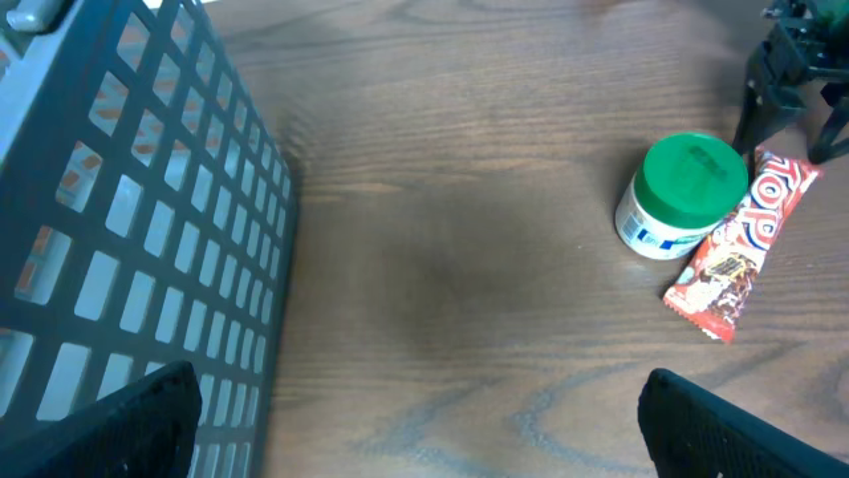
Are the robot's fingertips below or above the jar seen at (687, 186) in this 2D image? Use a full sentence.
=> The robot's fingertips appear below the jar seen at (687, 186) in the 2D image.
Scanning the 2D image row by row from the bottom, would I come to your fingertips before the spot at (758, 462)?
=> No.
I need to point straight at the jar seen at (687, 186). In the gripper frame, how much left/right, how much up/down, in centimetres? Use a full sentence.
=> The in-plane displacement from the gripper axis to the jar seen at (687, 186) amounts to 17.5 centimetres to the right and 2.2 centimetres down.
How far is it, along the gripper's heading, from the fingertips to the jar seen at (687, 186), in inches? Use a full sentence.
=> The along-axis distance from the fingertips to the jar seen at (687, 186) works out to 8.0 inches.
